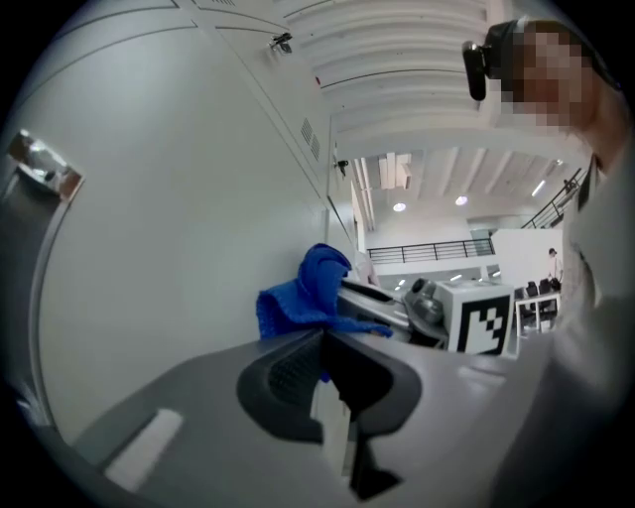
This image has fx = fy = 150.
Q1. Between pixel (275, 207) and pixel (230, 166), which is further from where the shot was taken?
A1. pixel (275, 207)

Q2. Along the viewing direction, how far away is pixel (268, 118)?
A2. 11.8 cm

Q3. Report the point-to-point distance between pixel (260, 308) and pixel (268, 118).
A3. 18.0 cm

Q4. Depth order question: does pixel (366, 248) come after pixel (260, 308) going away from the camera?
A4. yep

Q5. how far is pixel (366, 248) from pixel (275, 207) in real life
A5. 686.3 cm

Q6. Could you estimate how far pixel (413, 269) is from the camera?
A6. 572.8 cm

